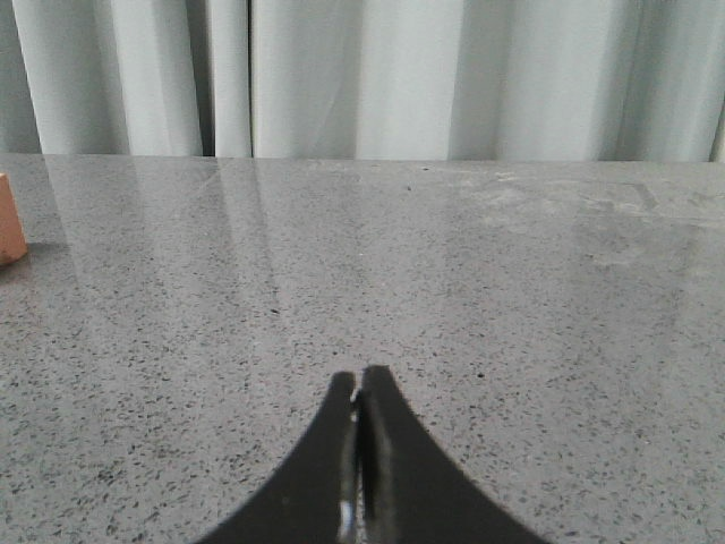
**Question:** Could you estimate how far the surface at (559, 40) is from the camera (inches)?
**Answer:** 24.0 inches

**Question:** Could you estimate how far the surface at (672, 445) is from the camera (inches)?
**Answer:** 9.0 inches

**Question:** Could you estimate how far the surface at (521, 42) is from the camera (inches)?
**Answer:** 24.4 inches

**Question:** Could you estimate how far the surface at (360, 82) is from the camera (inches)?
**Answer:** 25.5 inches

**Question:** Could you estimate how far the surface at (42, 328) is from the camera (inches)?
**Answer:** 12.3 inches

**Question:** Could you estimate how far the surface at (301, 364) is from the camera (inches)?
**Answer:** 11.0 inches

